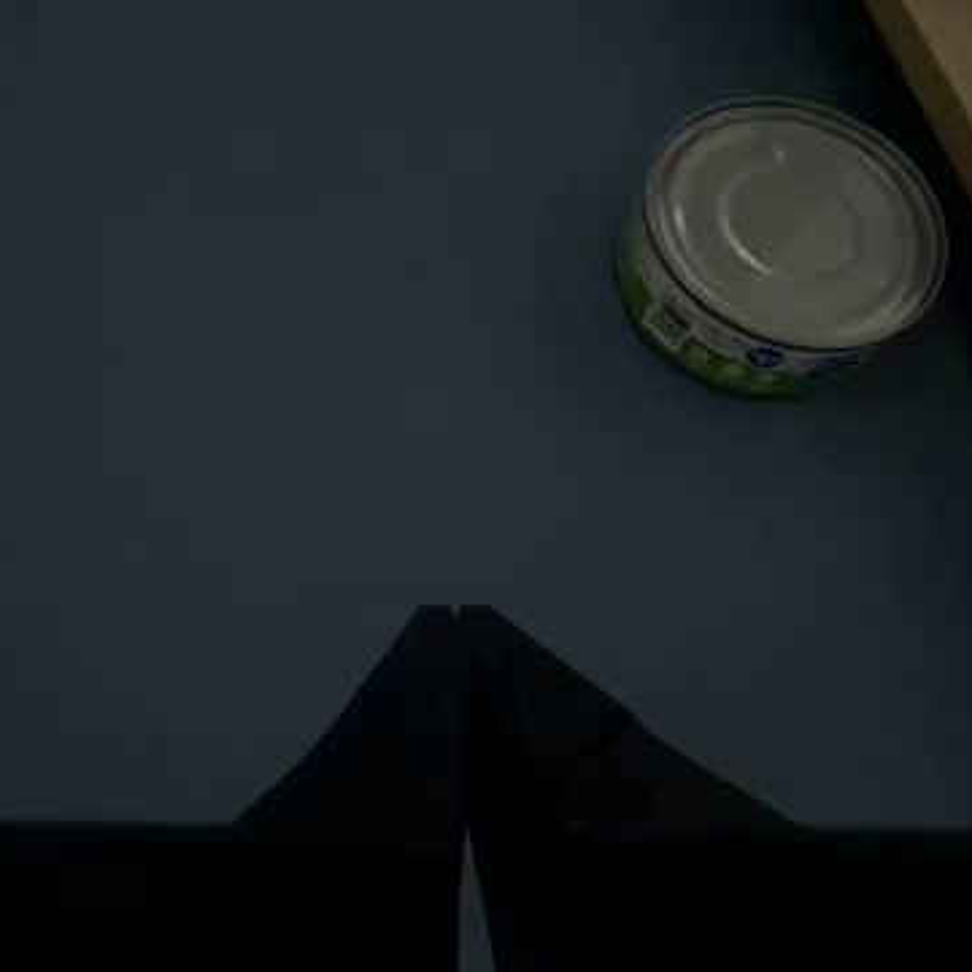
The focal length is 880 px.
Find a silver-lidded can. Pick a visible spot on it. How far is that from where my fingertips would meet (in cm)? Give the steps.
Where the fingertips would meet: pixel (451, 640), depth: about 10.9 cm
Silver-lidded can: pixel (784, 244), depth: about 24.1 cm
Ahead = object depth - fingertip depth = 24.1 - 10.9 = 13.2 cm
Right of the fingertips: about 10.5 cm
Down from the fingertips: about -8.6 cm
Total distance = sqrt(ahead^2 + right^2 + down^2) = sqrt(13.2^2 + 10.5^2 + (-8.6)^2) = 18.9 cm
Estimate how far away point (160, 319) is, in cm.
26.7
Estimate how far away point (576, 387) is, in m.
0.263
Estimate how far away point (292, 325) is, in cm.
26.7
